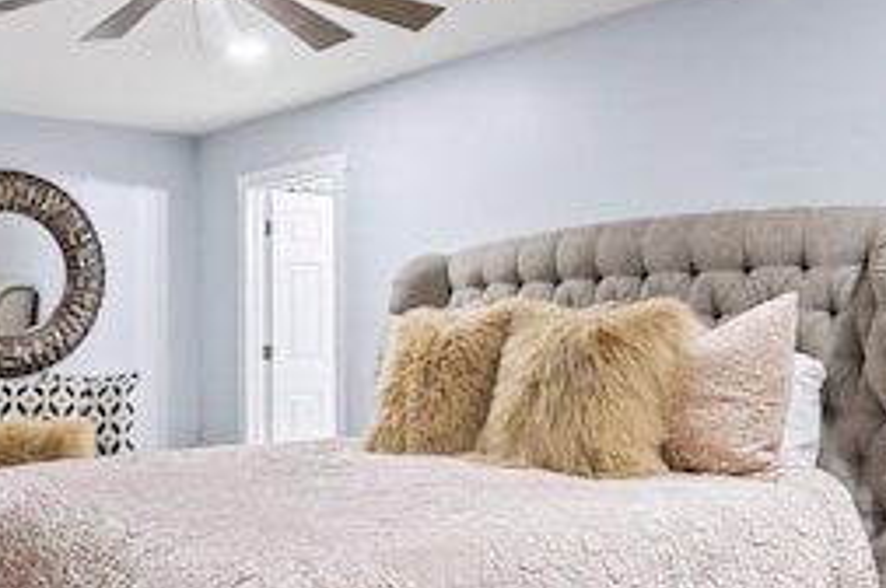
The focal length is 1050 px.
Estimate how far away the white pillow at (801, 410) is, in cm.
317.8
